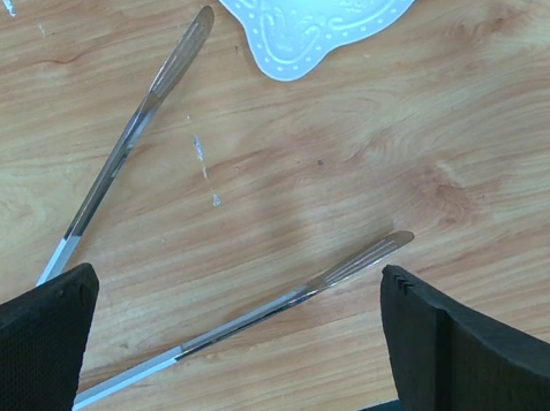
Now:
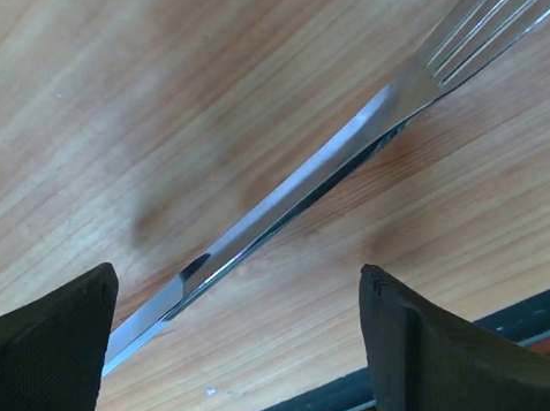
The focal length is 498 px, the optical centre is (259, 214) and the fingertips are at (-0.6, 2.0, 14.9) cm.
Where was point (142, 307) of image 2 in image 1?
[141, 364]
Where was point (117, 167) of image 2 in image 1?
[172, 282]
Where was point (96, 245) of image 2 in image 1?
[138, 318]
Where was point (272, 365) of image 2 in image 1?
out of view
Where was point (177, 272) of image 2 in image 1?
[175, 347]
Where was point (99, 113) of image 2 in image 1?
[178, 254]
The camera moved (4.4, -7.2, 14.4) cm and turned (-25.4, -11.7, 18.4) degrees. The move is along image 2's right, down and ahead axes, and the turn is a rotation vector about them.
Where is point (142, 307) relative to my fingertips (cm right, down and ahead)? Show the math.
Match in image 1: (141, 364)
Lens distortion: small
Corrected for the turn = (141, 364) rotated by (25.4, 11.7, -18.4) degrees = (263, 152)
Disparity in y = 152 - 307 = -155 px
Pixels from centre = 152 - 214 = -62 px
Depth = (focal length * move down - pixels from centre * move ahead) / disparity = (498 * (-7.2) - (-62) * 14.4) / (-155) = (-3585.6 - (-892.8)) / (-155) = -2692.8 / (-155) = 17.4 cm
Right of the camera = (x - centre x) * depth / focal length = (142 - 259) * 17.4 / 498 = -4.1 cm
Down from the camera = (y - centre y) * depth / focal length = (307 - 214) * 17.4 / 498 = 3.2 cm
From the fingertips = (right, down, depth) - fingertips = (-4.1, 3.2, 17.4) - (-0.6, 2.0, 14.9) = (-3.5, 1.2, 2.5) cm
Between the fingers? no
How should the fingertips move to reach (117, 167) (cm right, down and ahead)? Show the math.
Match in image 1: (172, 282)
Lens distortion: small
Corrected for the turn = (172, 282) rotated by (25.4, 11.7, -18.4) degrees = (263, 68)
Disparity in x = 263 - 117 = 146 px
Pixels from centre = 263 - 259 = 4 px
Depth = (focal length * move right - pixels from centre * move ahead) / disparity = (498 * 4.4 - 4 * 14.4) / 146 = (2191.2 - 57.6) / 146 = 2133.6 / 146 = 14.6 cm
Right of the camera = (x - centre x) * depth / focal length = (117 - 259) * 14.6 / 498 = -4.2 cm
Down from the camera = (y - centre y) * depth / focal length = (167 - 214) * 14.6 / 498 = -1.4 cm
From the fingertips = (right, down, depth) - fingertips = (-4.2, -1.4, 14.6) - (-0.6, 2.0, 14.9) = (-3.6, -3.4, -0.3) cm
Between the fingers? no
